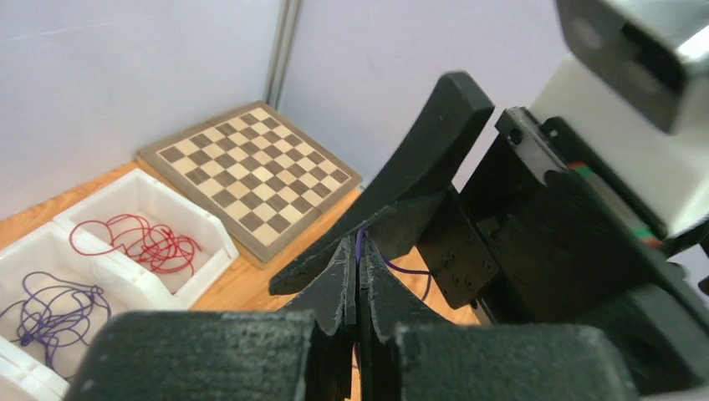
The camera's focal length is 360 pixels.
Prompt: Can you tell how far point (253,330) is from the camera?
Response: About 33 mm

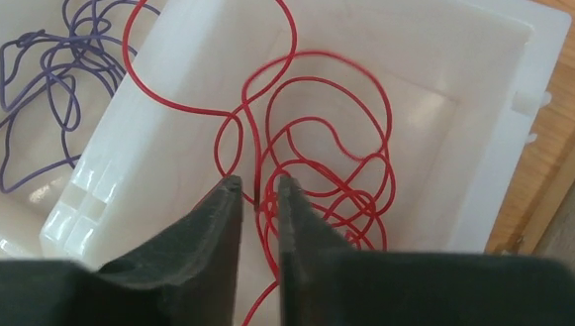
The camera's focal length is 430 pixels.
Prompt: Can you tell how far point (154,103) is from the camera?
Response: About 145 mm

